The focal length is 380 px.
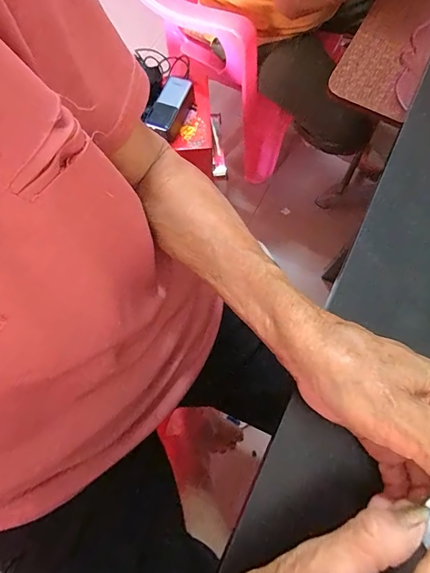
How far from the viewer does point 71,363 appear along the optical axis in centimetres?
27.6

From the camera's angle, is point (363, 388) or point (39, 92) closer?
point (39, 92)

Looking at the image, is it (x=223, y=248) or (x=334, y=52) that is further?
(x=334, y=52)

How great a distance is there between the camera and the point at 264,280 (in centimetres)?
24.2

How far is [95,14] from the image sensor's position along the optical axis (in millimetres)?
208

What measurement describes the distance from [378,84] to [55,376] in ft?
1.970

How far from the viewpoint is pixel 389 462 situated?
0.227 meters

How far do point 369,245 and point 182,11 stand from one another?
23.63 inches

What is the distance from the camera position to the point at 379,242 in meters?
0.733

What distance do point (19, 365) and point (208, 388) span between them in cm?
29.6

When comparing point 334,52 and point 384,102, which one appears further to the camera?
point 334,52

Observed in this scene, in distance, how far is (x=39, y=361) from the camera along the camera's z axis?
0.247 metres

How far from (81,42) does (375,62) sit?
21.98 inches

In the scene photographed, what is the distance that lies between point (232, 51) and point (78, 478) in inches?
29.22

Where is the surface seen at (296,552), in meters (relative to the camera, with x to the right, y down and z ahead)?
(0.039, 0.121, 0.198)

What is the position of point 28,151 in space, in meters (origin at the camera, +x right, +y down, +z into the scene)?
(-0.083, -0.061, 0.168)

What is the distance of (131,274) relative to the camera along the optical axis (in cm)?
28.7

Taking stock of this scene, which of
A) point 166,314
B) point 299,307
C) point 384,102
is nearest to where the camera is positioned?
point 299,307

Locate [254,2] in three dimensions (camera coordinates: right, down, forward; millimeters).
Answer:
(77, -548, 664)

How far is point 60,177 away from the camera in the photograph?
0.186m

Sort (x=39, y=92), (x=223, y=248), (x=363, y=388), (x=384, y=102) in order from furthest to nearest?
(x=384, y=102) > (x=223, y=248) > (x=363, y=388) > (x=39, y=92)

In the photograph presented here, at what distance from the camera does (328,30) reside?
89.0 centimetres

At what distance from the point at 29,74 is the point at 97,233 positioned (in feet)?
0.306
